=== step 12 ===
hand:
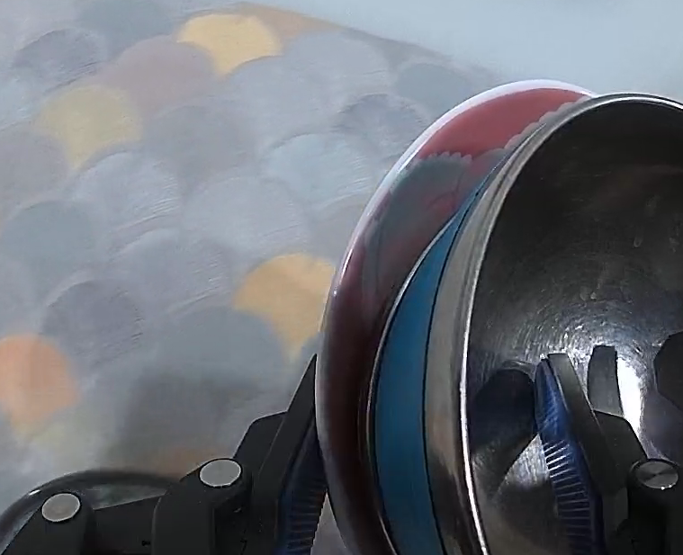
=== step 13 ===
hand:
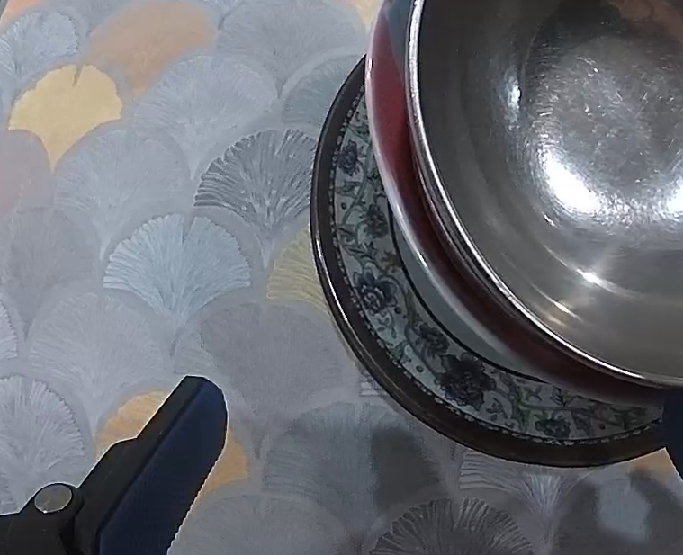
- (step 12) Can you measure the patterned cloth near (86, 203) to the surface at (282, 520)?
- 9 inches
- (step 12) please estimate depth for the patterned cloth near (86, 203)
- 10 inches
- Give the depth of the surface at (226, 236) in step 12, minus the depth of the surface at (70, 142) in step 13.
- 2 inches
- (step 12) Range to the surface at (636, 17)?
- 15 inches
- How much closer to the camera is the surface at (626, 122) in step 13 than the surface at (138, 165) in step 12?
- 5 inches
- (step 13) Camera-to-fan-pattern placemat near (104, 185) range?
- 8 inches
